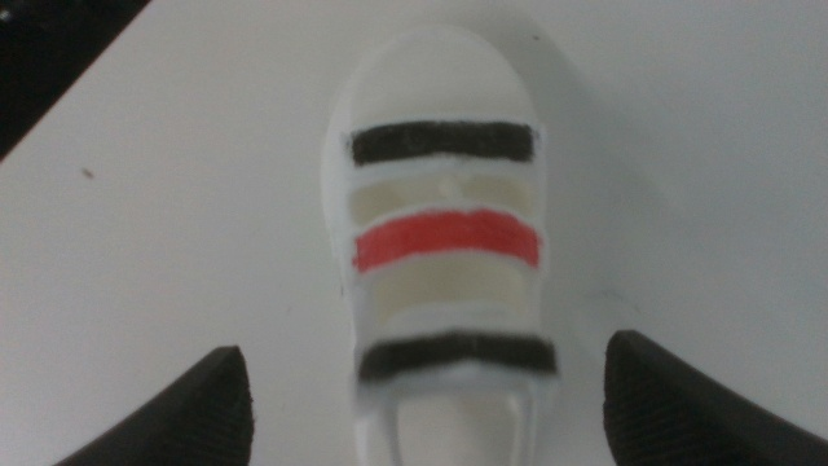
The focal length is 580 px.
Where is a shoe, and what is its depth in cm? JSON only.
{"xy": [444, 246], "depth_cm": 12.7}
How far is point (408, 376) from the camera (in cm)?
12.4
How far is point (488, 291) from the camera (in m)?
0.130
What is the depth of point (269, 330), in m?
0.150
